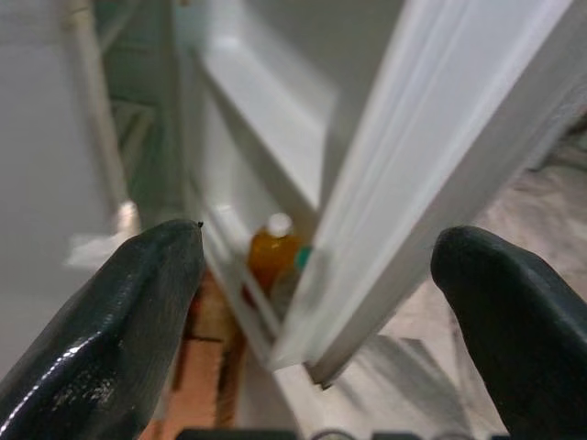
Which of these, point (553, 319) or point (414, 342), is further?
point (414, 342)

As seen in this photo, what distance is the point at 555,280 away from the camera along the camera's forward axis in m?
0.069

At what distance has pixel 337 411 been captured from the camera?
2.633 ft

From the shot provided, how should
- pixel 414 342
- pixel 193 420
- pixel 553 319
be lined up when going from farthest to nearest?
pixel 414 342
pixel 193 420
pixel 553 319

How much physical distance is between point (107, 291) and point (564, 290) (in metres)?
0.081

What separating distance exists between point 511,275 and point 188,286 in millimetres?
72

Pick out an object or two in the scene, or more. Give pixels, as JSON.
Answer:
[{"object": "orange bottle", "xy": [271, 249]}]

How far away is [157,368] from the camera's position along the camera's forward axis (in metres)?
0.075

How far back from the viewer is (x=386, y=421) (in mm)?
813

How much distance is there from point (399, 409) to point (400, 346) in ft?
0.458

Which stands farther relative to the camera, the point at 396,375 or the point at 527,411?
the point at 396,375

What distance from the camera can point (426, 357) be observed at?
0.906 metres

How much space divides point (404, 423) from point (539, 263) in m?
0.890

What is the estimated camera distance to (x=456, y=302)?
93 millimetres

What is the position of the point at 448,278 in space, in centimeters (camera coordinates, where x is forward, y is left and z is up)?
(9.6, -3.9, -1.5)

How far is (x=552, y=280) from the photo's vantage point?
0.225ft

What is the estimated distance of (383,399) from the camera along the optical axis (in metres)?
0.837

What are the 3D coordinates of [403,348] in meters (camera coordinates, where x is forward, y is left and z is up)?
(0.907, -0.261, -0.318)
